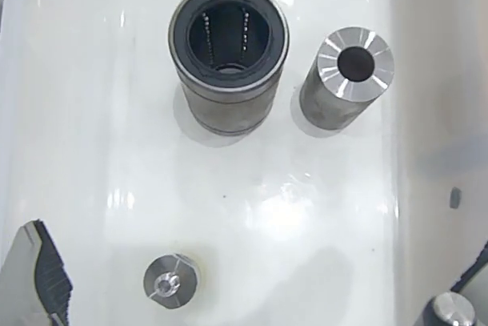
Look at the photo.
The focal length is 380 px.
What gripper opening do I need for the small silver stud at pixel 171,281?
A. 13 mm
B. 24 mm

B

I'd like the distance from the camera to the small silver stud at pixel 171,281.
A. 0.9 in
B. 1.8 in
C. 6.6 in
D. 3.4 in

C

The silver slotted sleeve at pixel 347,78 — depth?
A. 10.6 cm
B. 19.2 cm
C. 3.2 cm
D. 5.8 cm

B

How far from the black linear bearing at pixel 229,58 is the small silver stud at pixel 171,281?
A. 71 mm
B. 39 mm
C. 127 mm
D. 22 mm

C

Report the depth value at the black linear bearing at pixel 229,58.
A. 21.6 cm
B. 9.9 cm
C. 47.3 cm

A

